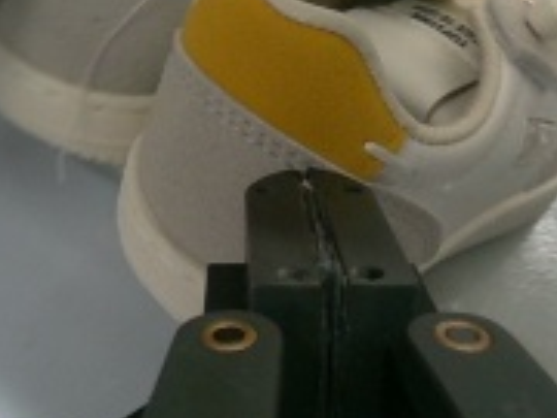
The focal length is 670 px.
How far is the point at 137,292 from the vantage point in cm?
15.5

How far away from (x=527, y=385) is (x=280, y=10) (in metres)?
0.064

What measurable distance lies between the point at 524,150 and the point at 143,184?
0.259 ft

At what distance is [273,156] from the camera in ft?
0.319

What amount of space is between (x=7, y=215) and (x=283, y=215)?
0.095 m

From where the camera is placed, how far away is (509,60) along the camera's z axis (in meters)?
0.133

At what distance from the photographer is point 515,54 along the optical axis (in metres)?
0.134

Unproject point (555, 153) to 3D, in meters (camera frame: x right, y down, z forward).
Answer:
(0.062, -0.013, 0.155)

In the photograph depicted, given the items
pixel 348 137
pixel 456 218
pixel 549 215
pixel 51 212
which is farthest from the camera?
pixel 549 215

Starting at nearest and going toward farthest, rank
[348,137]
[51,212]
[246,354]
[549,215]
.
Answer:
[246,354] < [348,137] < [51,212] < [549,215]

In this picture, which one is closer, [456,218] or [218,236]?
[218,236]

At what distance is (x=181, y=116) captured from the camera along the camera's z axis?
112 millimetres

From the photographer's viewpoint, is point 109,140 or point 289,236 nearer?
point 289,236

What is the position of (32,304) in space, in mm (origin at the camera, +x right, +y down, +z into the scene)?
(-55, 21, 148)

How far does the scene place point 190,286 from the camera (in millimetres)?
115

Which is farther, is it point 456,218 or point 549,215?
point 549,215

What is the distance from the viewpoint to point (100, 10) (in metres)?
0.137

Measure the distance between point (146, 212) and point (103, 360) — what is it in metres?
0.041

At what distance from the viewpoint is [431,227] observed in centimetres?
13.0

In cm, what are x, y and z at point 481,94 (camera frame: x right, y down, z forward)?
(3.8, -2.2, 12.9)

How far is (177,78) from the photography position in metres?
0.121

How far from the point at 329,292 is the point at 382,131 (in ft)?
0.107
